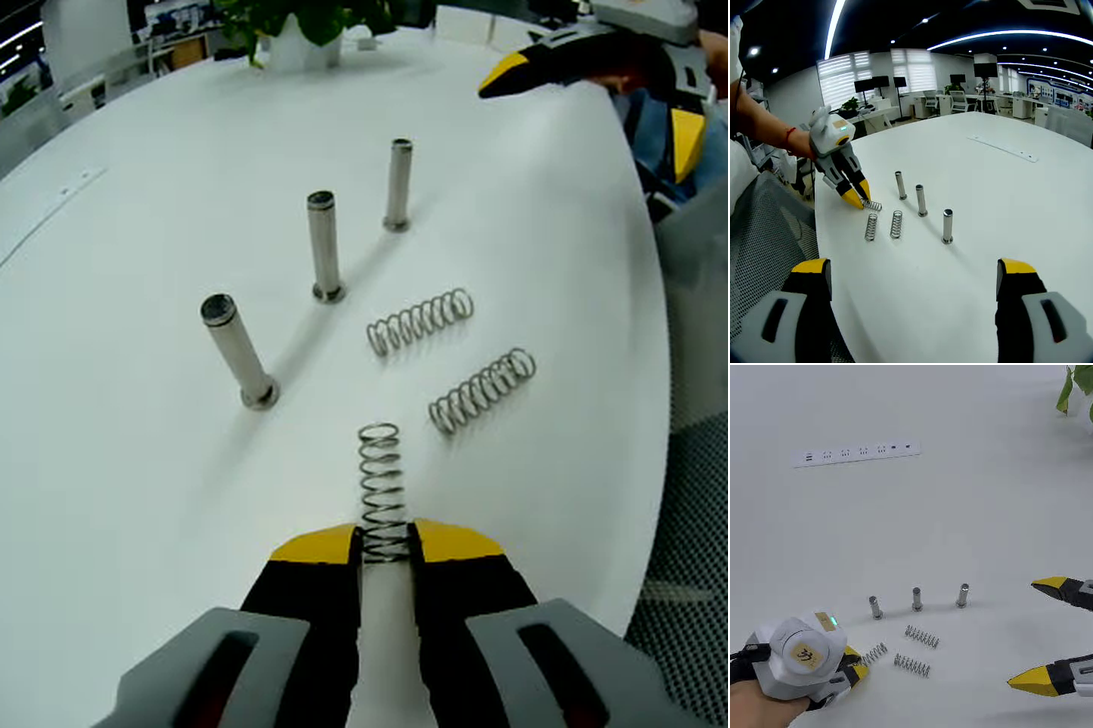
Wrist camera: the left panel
**Question:** camera to the held spring at (380,480) distance pls
No need to be exact.
**Answer:** 134 millimetres

**Question:** Would you mind estimating how wide the held spring at (380,480) is? No need to be exact.
**Answer:** 16 millimetres

